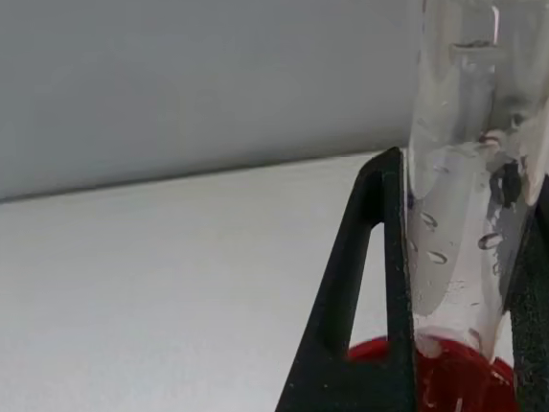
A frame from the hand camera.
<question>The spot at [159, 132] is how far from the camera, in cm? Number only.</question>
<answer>33.3</answer>
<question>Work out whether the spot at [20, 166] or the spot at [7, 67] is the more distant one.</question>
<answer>spot at [20, 166]</answer>
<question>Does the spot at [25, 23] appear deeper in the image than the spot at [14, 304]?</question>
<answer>no</answer>
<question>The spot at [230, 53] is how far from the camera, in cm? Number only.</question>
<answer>28.4</answer>
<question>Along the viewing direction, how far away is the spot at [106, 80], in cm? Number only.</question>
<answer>30.2</answer>
